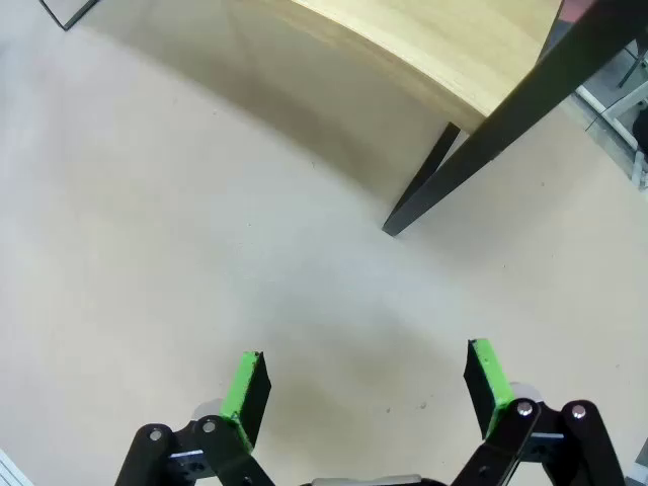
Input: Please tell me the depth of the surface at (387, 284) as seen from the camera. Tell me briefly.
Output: Its depth is about 25 cm.
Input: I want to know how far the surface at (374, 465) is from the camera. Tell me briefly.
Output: 23 cm from the camera.
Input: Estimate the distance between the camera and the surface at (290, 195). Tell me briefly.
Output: Roughly 25 cm from the viewpoint.
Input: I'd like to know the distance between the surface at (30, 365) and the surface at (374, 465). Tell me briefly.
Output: approx 28 cm
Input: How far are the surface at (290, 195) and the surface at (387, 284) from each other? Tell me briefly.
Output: Roughly 9 cm in a straight line.
